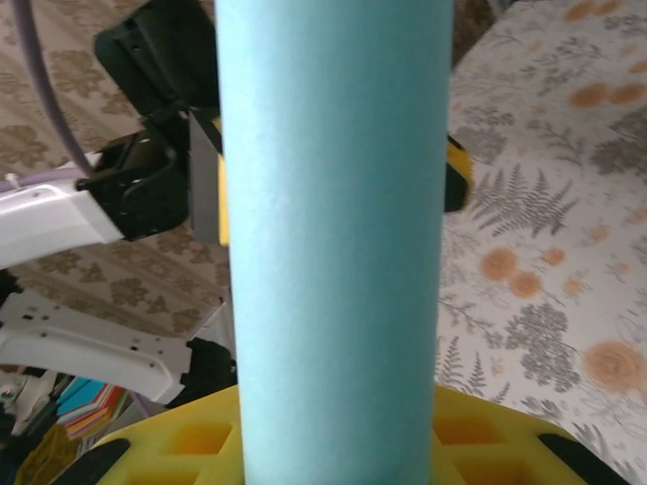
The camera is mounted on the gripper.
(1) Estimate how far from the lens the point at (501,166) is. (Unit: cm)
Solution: Approx. 50.3 centimetres
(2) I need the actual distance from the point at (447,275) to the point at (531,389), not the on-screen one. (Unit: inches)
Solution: Approx. 6.3 inches
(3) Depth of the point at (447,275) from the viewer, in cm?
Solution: Approx. 47.1 centimetres
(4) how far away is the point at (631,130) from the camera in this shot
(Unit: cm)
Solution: Approx. 40.9 centimetres
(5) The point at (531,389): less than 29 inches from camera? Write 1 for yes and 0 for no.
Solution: 1
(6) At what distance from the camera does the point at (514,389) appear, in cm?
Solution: Approx. 35.4 centimetres
